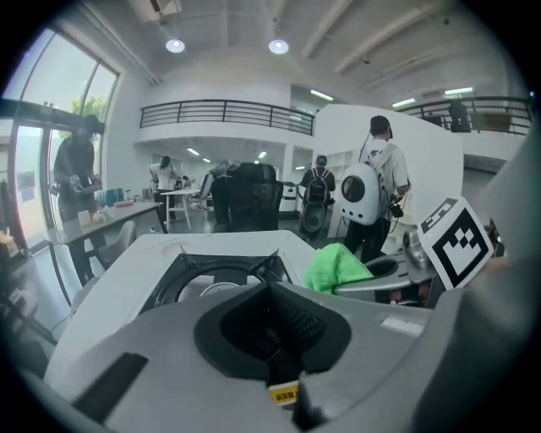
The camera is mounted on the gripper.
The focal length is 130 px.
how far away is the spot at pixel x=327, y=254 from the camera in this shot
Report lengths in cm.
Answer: It's 18.2 centimetres away.
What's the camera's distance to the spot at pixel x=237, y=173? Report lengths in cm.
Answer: The camera is 103.4 centimetres from the spot at pixel x=237, y=173.
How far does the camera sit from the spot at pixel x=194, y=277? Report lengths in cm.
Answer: The camera is 17.8 centimetres from the spot at pixel x=194, y=277.
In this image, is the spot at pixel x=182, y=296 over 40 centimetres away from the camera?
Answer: no
